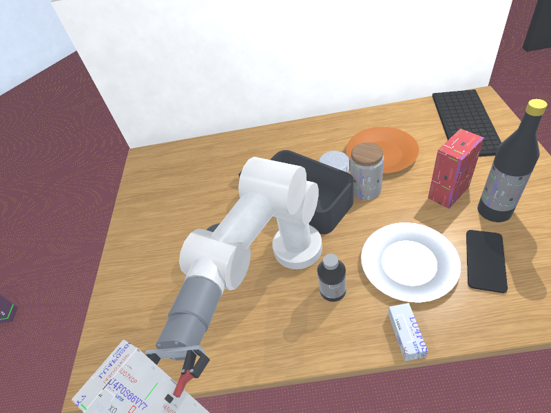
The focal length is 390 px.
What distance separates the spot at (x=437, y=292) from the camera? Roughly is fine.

Approximately 82 centimetres

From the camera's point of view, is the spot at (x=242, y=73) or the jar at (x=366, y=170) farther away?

The spot at (x=242, y=73)

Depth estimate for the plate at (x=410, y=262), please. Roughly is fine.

Approximately 88 centimetres

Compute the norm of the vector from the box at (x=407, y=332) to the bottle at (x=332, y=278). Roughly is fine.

Approximately 17 centimetres

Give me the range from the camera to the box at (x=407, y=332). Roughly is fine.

Approximately 75 centimetres

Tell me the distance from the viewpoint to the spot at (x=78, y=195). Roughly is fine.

Approximately 223 centimetres

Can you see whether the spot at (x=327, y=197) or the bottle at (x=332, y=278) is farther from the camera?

The spot at (x=327, y=197)

